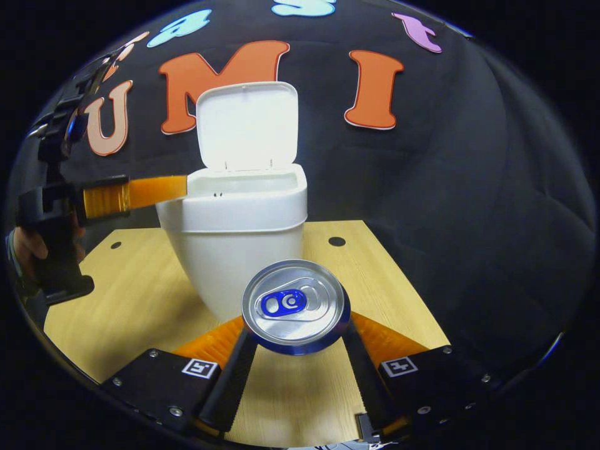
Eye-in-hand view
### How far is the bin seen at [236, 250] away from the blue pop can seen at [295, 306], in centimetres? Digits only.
14.1

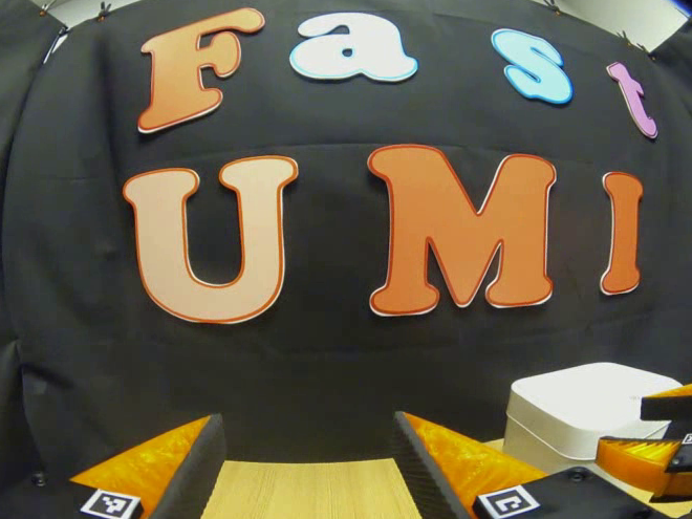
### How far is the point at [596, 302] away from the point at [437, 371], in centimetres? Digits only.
42.4

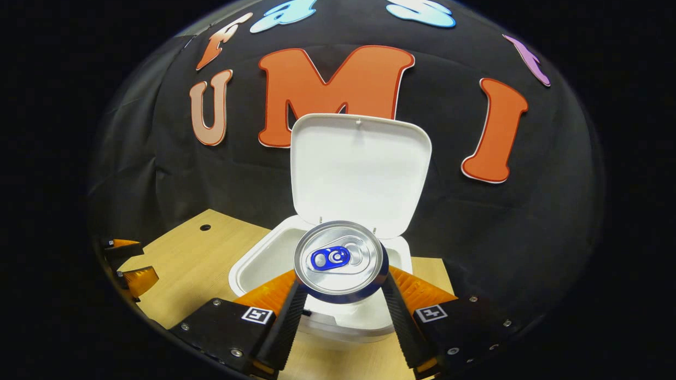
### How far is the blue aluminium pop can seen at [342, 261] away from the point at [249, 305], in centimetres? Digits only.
6.9

